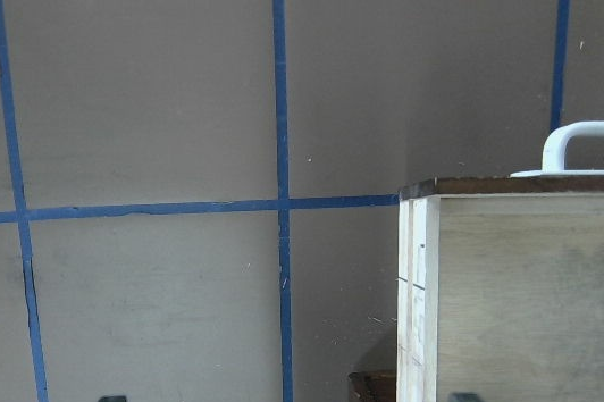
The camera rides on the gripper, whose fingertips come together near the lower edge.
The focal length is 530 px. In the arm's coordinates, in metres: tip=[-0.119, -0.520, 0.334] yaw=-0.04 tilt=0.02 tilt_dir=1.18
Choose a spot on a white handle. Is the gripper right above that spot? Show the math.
White handle: pixel (554, 148)
Going straight down, the gripper lands at: (267, 248)
Error right in the picture ≈ 0.175 m
Error up in the picture ≈ 0.080 m
Picture right, in the arm's axes = (cos(yaw), sin(yaw)) = (cos(-0.04), sin(-0.04)) = (0.999, -0.040)
Picture up, in the arm's axes = (-sin(yaw), cos(yaw)) = (0.040, 0.999)
Move = error right · picture right + error up · picture up = 0.175 · (0.999, -0.040) + 0.080 · (0.040, 0.999) = (0.178, 0.073) m
New position = tip + move = (-0.119, -0.520) + (0.178, 0.073) = (0.059, -0.447) m
Length of the move = √(0.178² + 0.073²) = 0.192 m
Lined up (within 0.02 m)? 0.192 ≥ 0.02, so no
